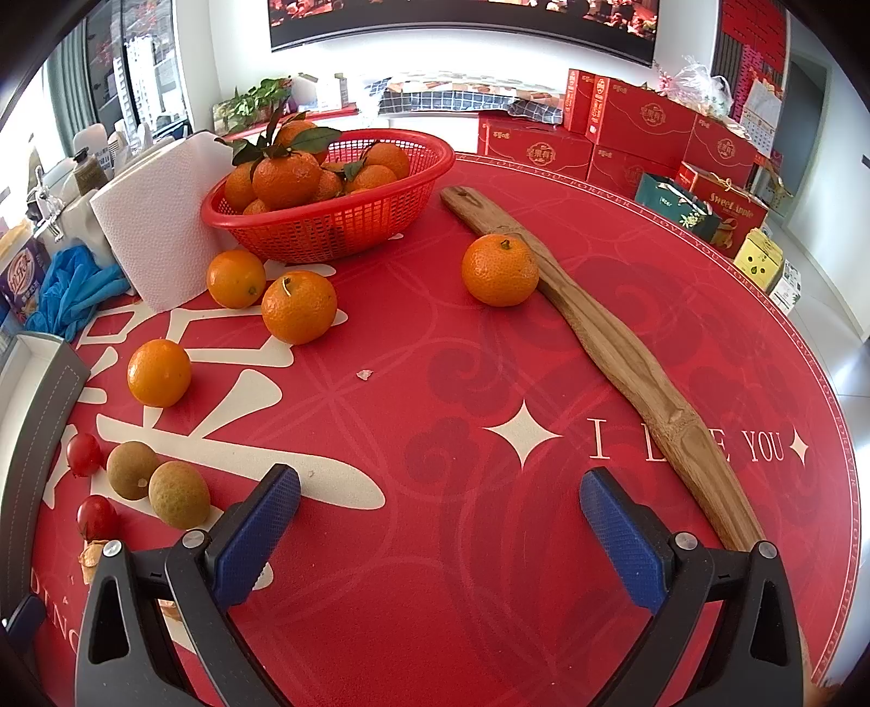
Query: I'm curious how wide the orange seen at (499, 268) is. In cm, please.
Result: around 3.7 centimetres
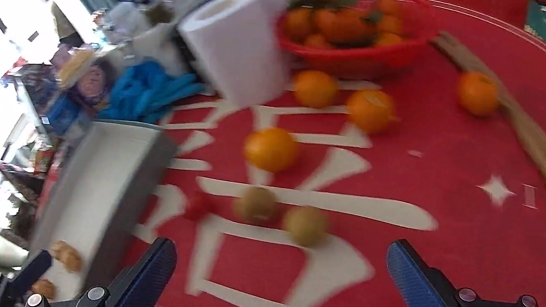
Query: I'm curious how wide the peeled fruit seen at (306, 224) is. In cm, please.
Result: around 2.8 centimetres
